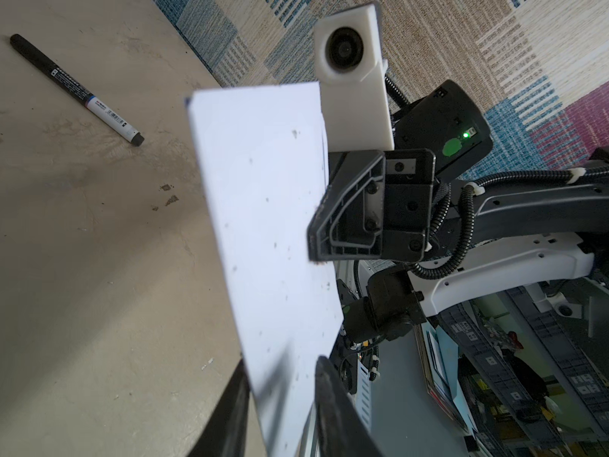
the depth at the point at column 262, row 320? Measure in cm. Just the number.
7.5

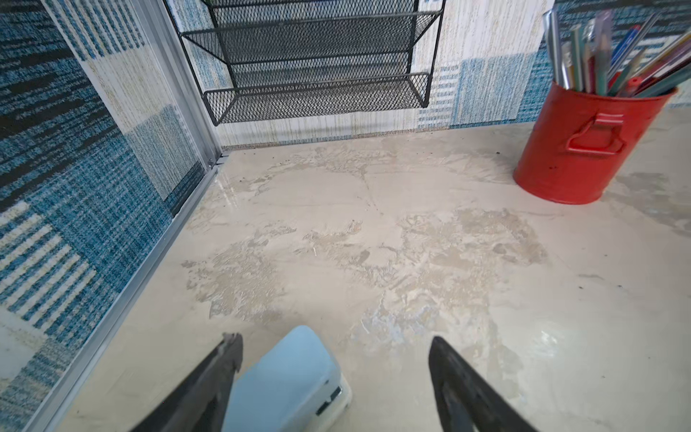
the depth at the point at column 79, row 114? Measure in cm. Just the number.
29.5

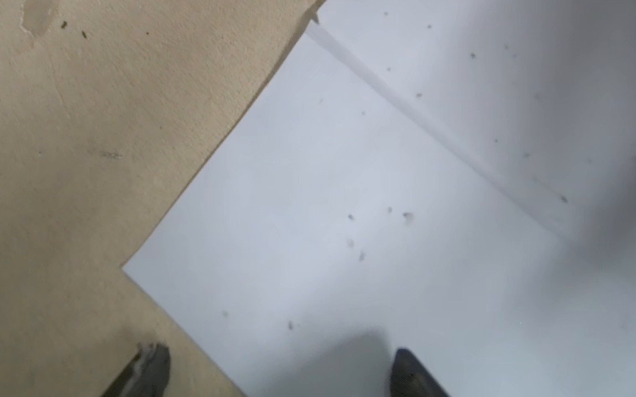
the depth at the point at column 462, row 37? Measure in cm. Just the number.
11.8

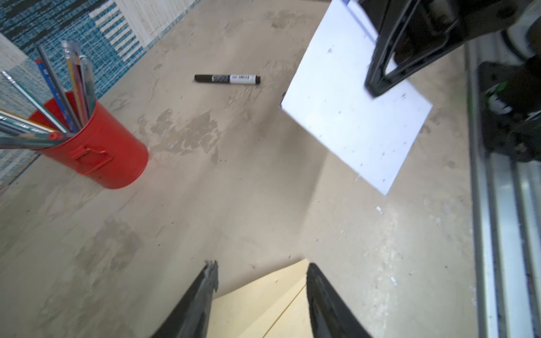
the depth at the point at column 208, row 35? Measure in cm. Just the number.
48.6

